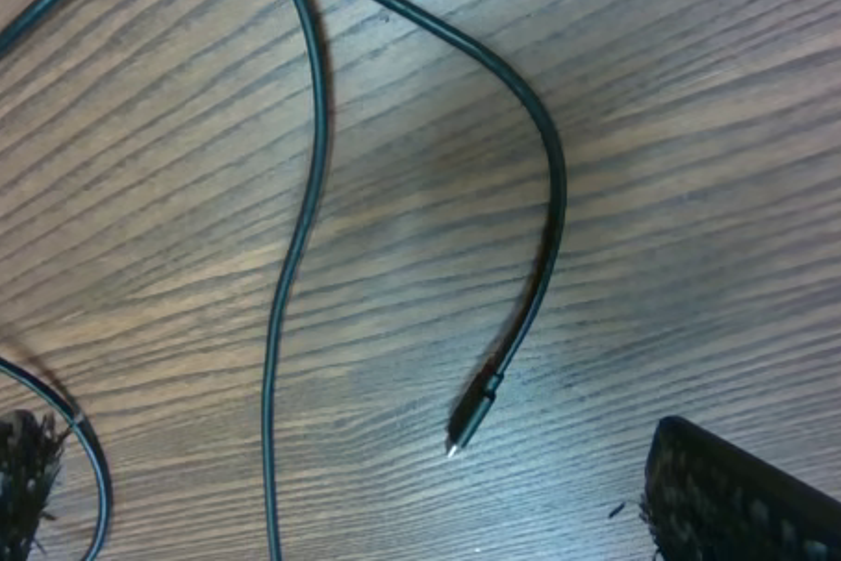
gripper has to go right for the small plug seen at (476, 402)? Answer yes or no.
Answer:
yes
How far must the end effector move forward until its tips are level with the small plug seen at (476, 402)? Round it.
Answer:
9 centimeters in the pointing direction.
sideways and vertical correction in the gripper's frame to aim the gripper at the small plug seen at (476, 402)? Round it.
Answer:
It's 4 centimeters to the right and 7 centimeters down.
